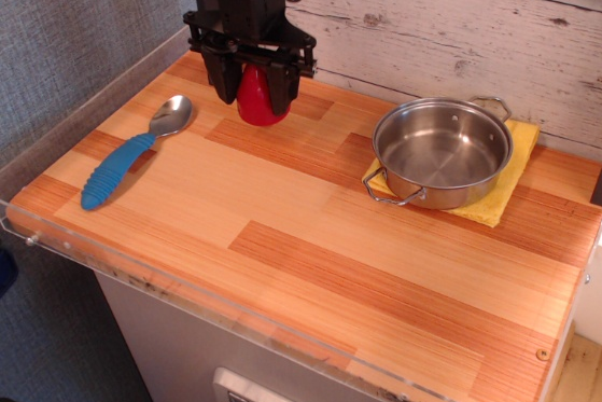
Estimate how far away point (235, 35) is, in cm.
45.4
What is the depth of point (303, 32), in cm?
45.4
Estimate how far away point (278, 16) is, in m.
0.468
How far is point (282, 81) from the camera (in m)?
0.464
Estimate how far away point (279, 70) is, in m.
0.458
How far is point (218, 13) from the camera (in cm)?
47.3
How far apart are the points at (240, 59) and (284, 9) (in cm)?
4.9
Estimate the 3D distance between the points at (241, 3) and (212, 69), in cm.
6.8
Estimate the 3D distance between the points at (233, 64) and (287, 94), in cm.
5.6
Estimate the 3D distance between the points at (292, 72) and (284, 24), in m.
0.034
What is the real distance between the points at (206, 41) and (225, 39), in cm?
1.5
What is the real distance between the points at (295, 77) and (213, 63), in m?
0.061
